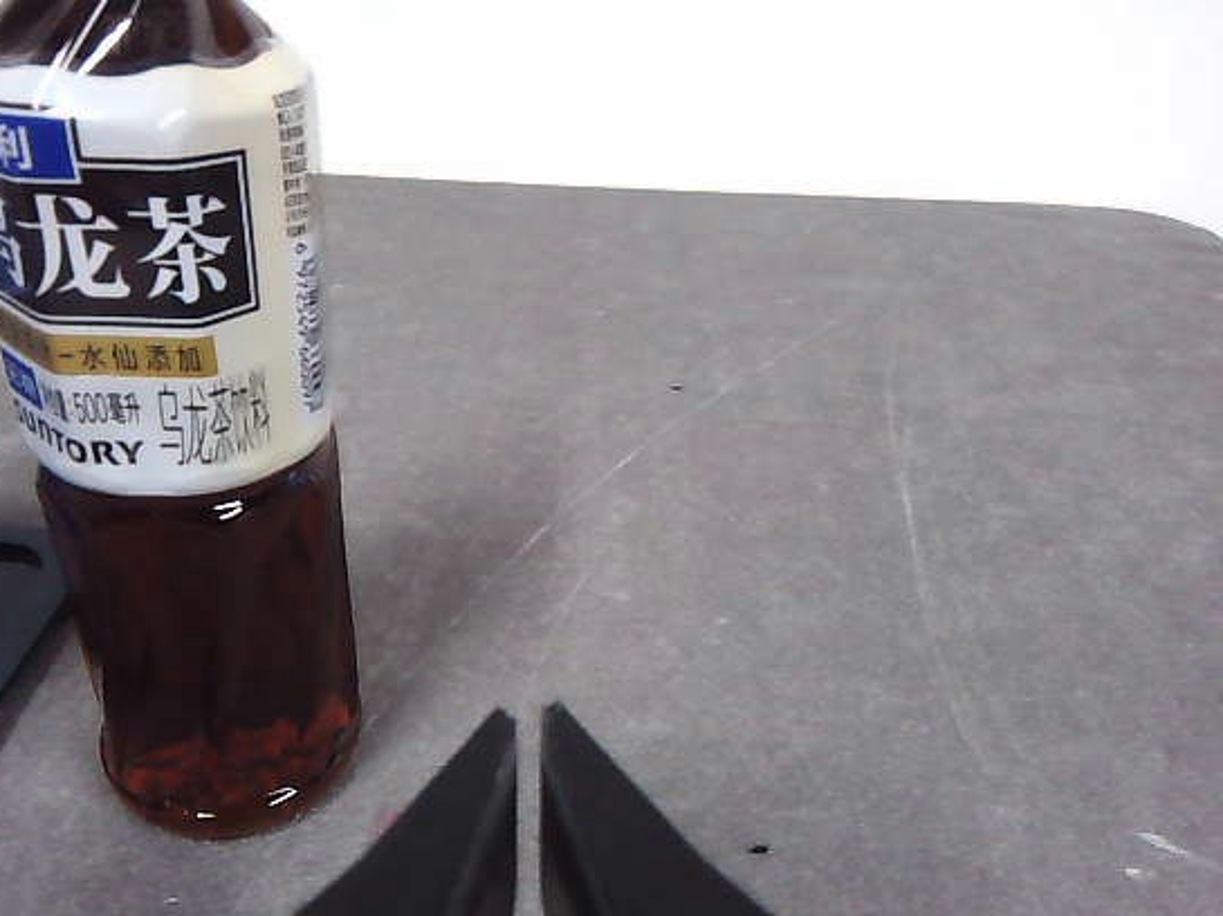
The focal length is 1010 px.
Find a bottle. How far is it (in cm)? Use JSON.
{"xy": [129, 115], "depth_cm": 15.6}
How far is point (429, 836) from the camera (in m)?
0.09
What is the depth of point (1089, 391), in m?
0.46
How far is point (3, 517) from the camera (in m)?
0.35
